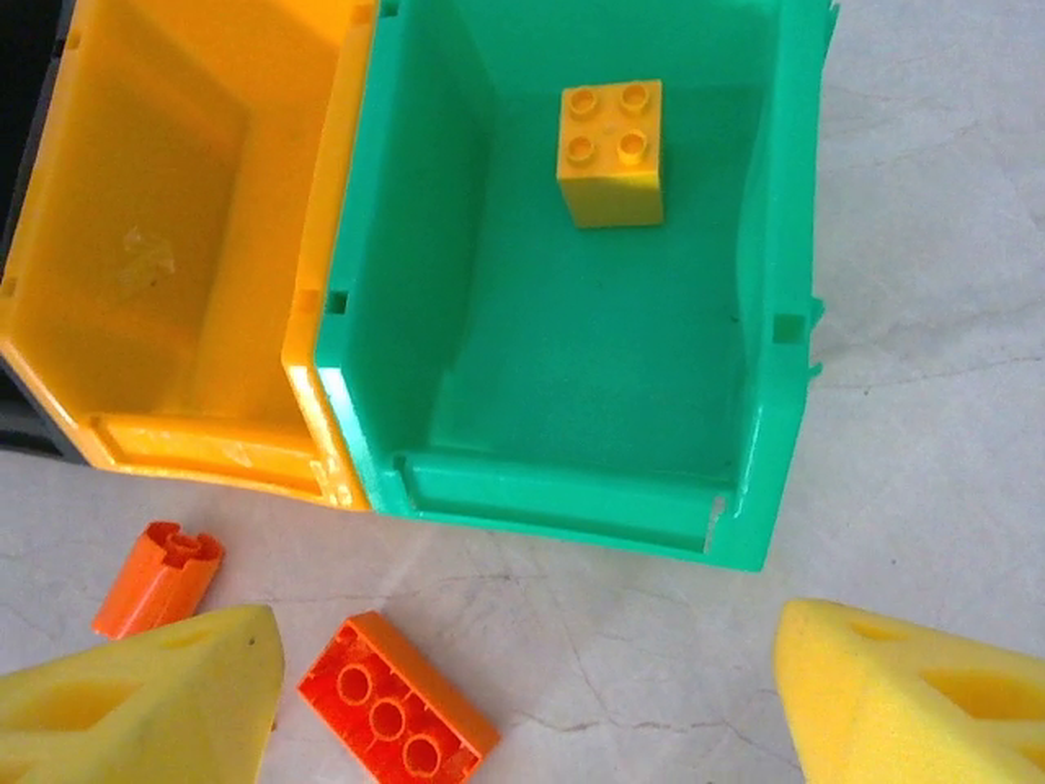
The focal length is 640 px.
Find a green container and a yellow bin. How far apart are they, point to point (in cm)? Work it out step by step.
Green container: pixel (534, 374), depth ≈ 23.2 cm
Yellow bin: pixel (165, 276), depth ≈ 25.4 cm
Offset in the image plane ≈ 15.2 cm
Depth offset = 25.4 - 23.2 = 2.2 cm
Total distance = sqrt(offset in the image plane^2 + depth offset^2) = sqrt(15.2^2 + 2.2^2) = 15.4 cm
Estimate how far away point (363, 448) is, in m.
0.19
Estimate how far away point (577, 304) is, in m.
0.23
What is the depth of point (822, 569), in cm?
19.9
